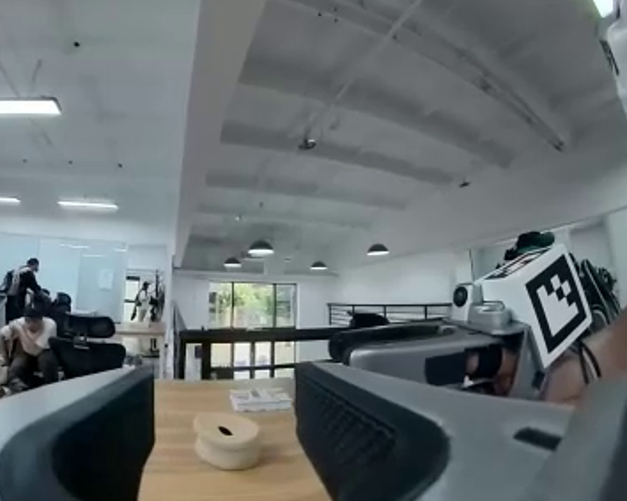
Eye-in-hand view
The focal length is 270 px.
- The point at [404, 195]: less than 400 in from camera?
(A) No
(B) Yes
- (B)
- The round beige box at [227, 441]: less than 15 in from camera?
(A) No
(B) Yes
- (A)
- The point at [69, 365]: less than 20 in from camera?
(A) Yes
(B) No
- (B)
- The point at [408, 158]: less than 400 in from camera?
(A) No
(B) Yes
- (B)
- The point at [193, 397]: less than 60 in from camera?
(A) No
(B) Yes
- (B)
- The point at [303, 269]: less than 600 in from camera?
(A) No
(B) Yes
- (B)
